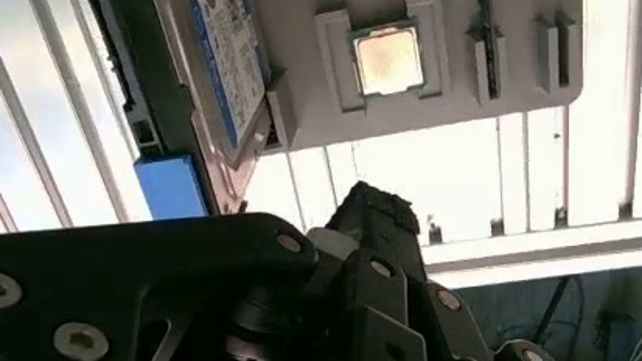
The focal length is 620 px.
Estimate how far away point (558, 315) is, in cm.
145.9
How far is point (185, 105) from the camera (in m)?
0.203
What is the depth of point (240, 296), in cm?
10.8
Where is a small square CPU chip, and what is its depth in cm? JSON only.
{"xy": [389, 59], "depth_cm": 32.4}
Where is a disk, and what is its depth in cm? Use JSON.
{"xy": [215, 36], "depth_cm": 24.1}
